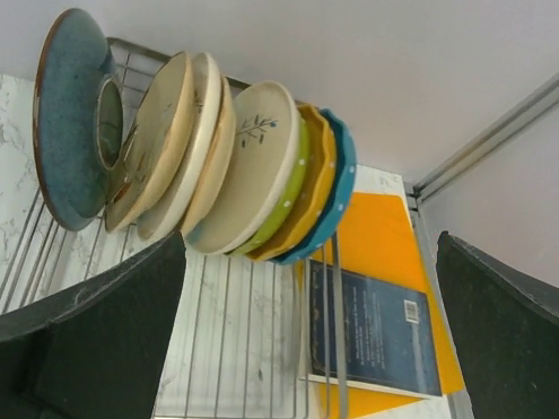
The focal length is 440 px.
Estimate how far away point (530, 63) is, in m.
0.588
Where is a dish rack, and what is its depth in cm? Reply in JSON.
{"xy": [233, 376], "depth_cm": 49.2}
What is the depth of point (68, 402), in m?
0.079
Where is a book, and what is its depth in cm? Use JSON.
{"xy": [389, 331], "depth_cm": 58.9}
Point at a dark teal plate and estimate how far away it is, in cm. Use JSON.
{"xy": [77, 99], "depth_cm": 36.8}
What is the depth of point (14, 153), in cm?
50.1
